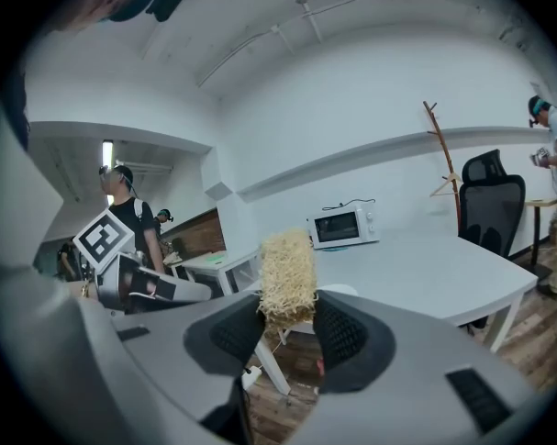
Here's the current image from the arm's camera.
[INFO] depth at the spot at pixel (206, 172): 170cm.
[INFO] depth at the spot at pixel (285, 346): 92cm.
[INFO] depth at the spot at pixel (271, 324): 10cm.
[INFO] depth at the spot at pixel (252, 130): 147cm.
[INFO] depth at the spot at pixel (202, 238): 254cm.
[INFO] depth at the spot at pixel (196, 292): 15cm.
